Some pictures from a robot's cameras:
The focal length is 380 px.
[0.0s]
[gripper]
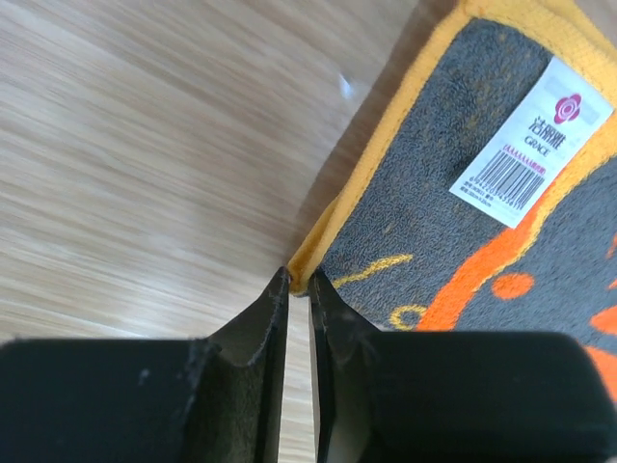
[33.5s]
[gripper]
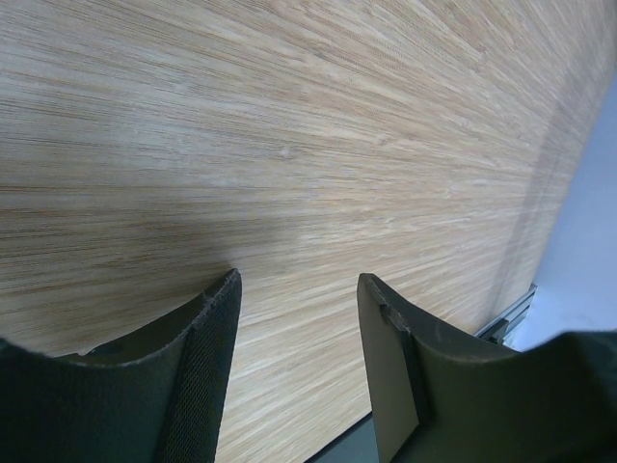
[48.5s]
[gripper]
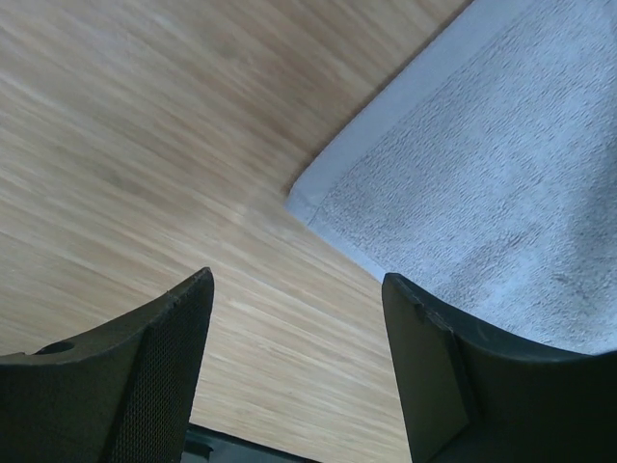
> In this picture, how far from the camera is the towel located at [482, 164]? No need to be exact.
16cm.
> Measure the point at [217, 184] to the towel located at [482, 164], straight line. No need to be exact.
11cm.
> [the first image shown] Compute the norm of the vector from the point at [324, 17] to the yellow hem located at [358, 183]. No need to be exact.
5cm.
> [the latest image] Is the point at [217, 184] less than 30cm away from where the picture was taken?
Yes.
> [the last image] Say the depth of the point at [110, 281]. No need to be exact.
18cm.
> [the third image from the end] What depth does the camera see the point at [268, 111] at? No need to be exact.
12cm.
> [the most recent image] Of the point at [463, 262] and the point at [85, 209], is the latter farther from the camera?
No.
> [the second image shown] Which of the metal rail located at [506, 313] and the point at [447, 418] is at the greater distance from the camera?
The metal rail located at [506, 313].
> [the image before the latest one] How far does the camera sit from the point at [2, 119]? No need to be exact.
8cm.
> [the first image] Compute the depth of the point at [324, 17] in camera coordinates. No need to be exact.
10cm.
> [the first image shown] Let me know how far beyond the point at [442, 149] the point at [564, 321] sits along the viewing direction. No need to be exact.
6cm.
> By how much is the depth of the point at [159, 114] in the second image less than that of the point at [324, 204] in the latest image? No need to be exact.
6cm.
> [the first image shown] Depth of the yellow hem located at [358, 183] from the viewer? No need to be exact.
13cm.
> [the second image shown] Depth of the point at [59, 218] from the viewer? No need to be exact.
10cm.
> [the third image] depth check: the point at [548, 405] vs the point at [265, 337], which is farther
The point at [265, 337].
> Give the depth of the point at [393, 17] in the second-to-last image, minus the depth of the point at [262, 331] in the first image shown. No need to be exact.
8cm.
